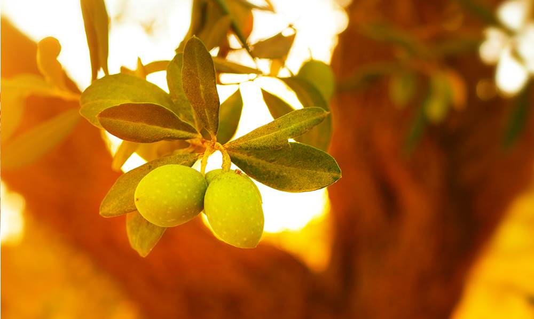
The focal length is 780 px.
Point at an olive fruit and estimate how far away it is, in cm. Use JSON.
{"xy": [234, 209], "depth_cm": 21.5}
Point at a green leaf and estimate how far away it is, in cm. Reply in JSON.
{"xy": [289, 167], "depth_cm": 23.3}
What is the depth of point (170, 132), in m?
0.237
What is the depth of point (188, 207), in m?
0.222
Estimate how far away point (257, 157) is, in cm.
23.7
